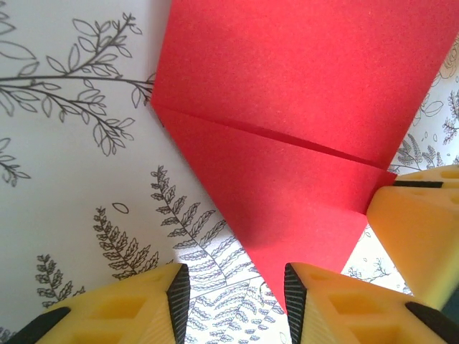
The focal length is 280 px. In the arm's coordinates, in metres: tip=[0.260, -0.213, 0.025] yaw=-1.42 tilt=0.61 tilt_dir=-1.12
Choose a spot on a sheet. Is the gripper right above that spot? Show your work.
Sheet: at (287, 107)
Going straight down, the gripper lands at: (218, 257)
Offset right in the picture ≈ 0.019 m
Offset up in the picture ≈ 0.054 m
Picture right, in the arm's axes = (cos(yaw), sin(yaw)) = (cos(-1.42), sin(-1.42)) = (0.150, -0.989)
Picture up, in the arm's axes = (-sin(yaw), cos(yaw)) = (0.989, 0.150)
Move = offset right × picture right + offset up × picture up = 0.019 × (0.150, -0.989) + 0.054 × (0.989, 0.150) = (0.056, -0.011) m
New position = tip + move = (0.260, -0.213) + (0.056, -0.011) = (0.316, -0.224) m
Length of the move = √(0.056² + (-0.011)²) = 0.057 m
Lined up (within 0.02 m)? 0.057 ≥ 0.02, so no
